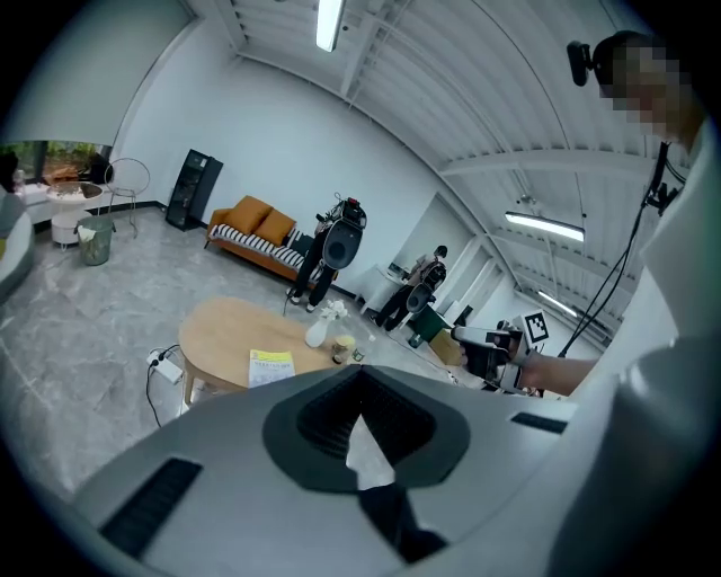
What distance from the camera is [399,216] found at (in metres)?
2.79

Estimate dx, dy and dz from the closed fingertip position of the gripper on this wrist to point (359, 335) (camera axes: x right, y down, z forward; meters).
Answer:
(-0.036, 0.579, 2.042)

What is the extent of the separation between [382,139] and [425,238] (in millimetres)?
1946

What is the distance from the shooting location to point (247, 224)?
177.9 centimetres

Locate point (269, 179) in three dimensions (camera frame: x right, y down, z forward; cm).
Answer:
(-131.9, -153.3, 201.4)

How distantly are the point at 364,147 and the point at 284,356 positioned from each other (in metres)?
2.90

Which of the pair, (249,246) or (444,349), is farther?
(444,349)

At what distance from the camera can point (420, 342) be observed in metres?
2.77

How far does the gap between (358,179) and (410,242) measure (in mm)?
1483

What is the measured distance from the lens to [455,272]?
3.71 metres

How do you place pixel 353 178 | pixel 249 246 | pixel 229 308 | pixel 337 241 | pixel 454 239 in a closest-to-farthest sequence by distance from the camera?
pixel 229 308
pixel 337 241
pixel 249 246
pixel 353 178
pixel 454 239

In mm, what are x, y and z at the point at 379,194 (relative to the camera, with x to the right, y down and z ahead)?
(275, -1500, 2543)

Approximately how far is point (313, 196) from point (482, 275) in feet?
15.03

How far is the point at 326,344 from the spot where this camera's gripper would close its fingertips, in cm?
89.5

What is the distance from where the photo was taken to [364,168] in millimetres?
2313

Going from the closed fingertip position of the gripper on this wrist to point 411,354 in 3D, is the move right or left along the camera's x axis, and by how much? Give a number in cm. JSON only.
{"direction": "right", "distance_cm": 75.6}

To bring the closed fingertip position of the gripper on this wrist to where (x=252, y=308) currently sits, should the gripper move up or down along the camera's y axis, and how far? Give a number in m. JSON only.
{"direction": "down", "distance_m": 0.063}

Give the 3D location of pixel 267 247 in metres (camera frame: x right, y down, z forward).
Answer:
(-1.155, -0.482, 1.889)

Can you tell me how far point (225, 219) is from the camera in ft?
5.48

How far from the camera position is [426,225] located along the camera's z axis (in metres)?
3.09

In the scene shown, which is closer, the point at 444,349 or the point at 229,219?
the point at 229,219

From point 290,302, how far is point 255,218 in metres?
1.18

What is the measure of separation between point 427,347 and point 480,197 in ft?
10.09

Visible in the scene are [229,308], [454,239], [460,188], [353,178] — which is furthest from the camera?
[454,239]

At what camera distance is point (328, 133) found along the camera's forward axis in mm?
1955

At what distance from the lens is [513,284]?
4.55 meters

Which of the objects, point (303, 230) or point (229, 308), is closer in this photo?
point (229, 308)
